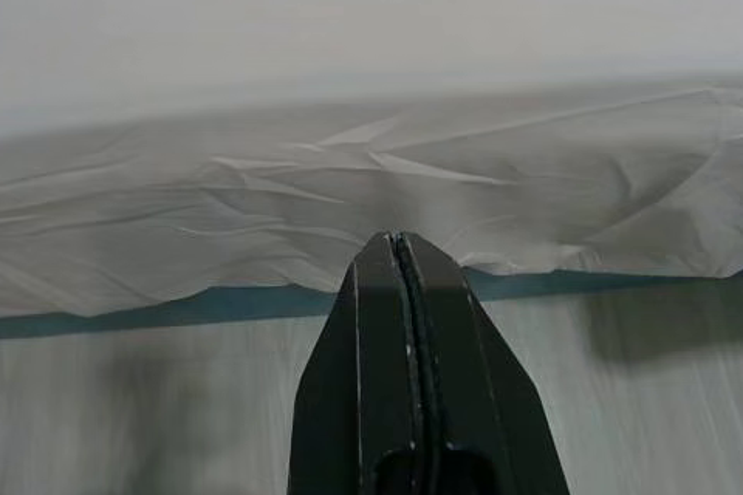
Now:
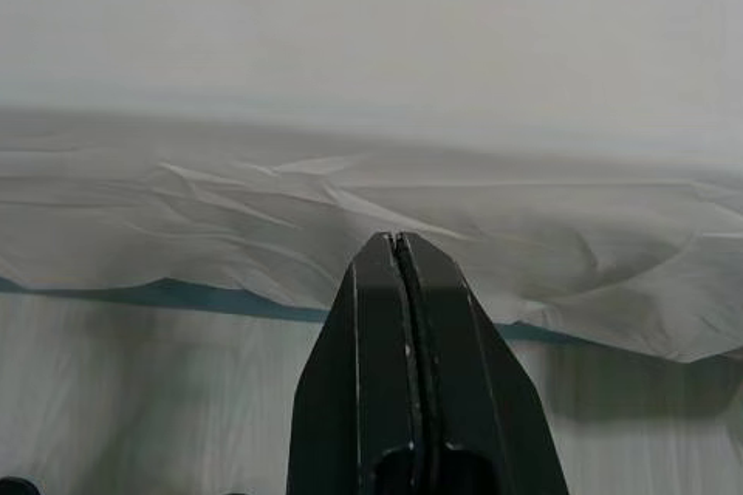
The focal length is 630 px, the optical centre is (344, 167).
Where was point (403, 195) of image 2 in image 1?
[442, 149]
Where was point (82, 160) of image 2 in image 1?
[135, 168]
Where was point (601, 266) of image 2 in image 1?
[634, 190]
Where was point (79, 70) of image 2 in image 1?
[120, 83]
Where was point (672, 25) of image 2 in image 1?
out of view
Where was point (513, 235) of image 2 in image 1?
[550, 172]
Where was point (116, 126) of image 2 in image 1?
[164, 129]
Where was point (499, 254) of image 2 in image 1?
[538, 194]
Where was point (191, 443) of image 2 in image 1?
[258, 449]
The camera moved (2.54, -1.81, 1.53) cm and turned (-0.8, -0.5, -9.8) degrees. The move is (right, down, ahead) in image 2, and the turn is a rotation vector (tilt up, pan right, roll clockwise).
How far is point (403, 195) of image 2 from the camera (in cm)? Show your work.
Match in image 1: (442, 149)
Lens distortion: small
Corrected for the turn = (442, 149) rotated by (0.8, 0.5, 9.8) degrees = (450, 158)
Shift in x = 450 − 403 = 47 px
Pixels from centre = 450 − 344 = 106 px
Depth = (focal length × move right − pixels from centre × move ahead) / shift = (630 × 2.54 − 106 × 1.53) / 47 = (1600.2 − 162.18) / 47 = 1438.02 / 47 = 30.6 cm
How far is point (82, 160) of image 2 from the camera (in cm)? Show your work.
Match in image 1: (135, 168)
Lens distortion: small
Corrected for the turn = (135, 168) rotated by (0.8, 0.5, 9.8) degrees = (145, 124)
Shift in x = 145 − 82 = 63 px
Pixels from centre = 145 − 344 = -199 px
Depth = (focal length × move right − pixels from centre × move ahead) / shift = (630 × 2.54 − (-199) × 1.53) / 63 = (1600.2 − (-304.47)) / 63 = 1904.67 / 63 = 30.2 cm
